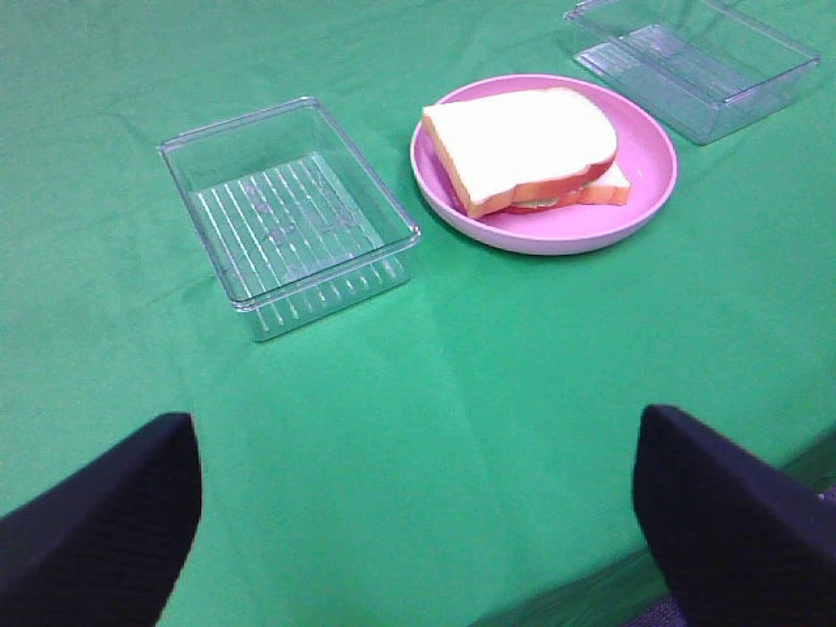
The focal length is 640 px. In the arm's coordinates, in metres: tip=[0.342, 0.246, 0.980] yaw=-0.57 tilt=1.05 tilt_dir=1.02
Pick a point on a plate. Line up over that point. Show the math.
Plate: pixel (570, 229)
Where the gripper would land: below the image
Gap right in the image ~ 0.120 m
Gap up in the image ~ 0.297 m
Image right, in the arm's axes = (cos(yaw), sin(yaw)) = (cos(-0.57), sin(-0.57)) = (0.842, -0.540)
Image up, in the arm's axes = (-sin(yaw), cos(yaw)) = (0.540, 0.842)
Move = gap right * image right + gap up * image up = 0.120 * (0.842, -0.540) + 0.297 * (0.540, 0.842) = (0.261, 0.185) m
Goal = tip + move = (0.342, 0.246) + (0.261, 0.185) = (0.603, 0.431) m
Length of the move = sqrt(0.261**2 + 0.185**2) = 0.320 m
Already lined up (within 0.02 m)? 0.320 >= 0.02, so no
